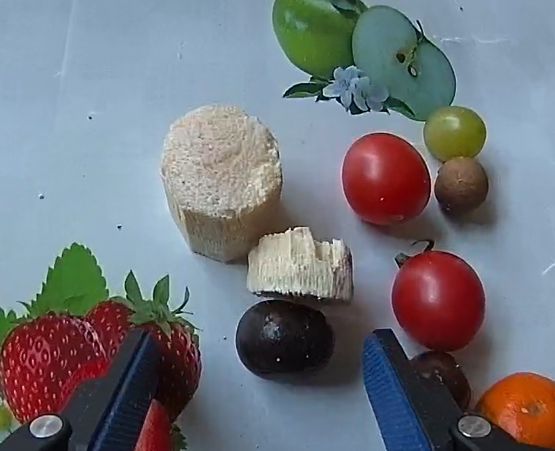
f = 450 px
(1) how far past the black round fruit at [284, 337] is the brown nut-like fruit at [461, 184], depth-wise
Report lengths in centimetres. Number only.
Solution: 4.0
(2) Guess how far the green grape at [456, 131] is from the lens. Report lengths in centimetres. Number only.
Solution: 16.1
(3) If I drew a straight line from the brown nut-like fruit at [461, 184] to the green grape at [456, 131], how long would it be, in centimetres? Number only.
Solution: 2.2
